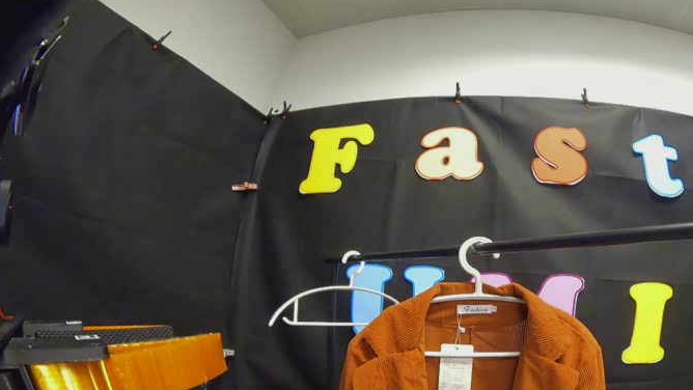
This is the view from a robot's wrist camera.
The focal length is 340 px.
What's the distance from my viewpoint to the spot at <283, 130>? Measure in mm. Tell me briefly. -> Maybe 1437 mm.
Tell me the distance from the viewpoint to the small woven neck label. Measure in mm. Tell me briefly. -> About 417 mm from the camera.
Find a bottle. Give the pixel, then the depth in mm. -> I'd need a view that shows the bottle, and this one doesn't.
Compute the depth of the white paper tag in camera coordinates. Measure in mm. Tell me briefly. -> Close to 390 mm.
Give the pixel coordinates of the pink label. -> I can't find the pink label in this picture.
How much distance separates the camera from the spot at <241, 141>? Measure in mm. Answer in a sentence. -> It's about 1346 mm away.
